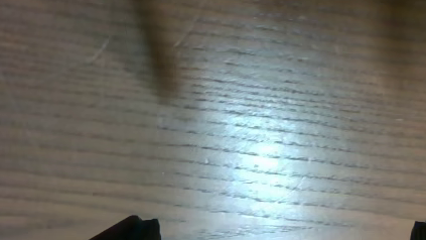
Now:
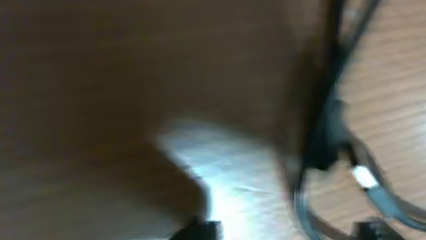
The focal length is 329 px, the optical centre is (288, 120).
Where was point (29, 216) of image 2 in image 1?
out of view
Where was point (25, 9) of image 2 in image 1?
out of view
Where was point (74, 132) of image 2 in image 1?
out of view
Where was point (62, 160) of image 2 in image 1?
out of view
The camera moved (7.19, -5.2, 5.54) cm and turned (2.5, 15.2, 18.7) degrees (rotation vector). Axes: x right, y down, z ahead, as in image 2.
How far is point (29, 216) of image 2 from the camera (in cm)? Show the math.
Match in image 1: out of view, so can't triangulate
Depth by eye ≈ 7.6 cm
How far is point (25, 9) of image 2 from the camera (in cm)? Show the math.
Match in image 1: out of view, so can't triangulate
Depth by eye ≈ 6.2 cm
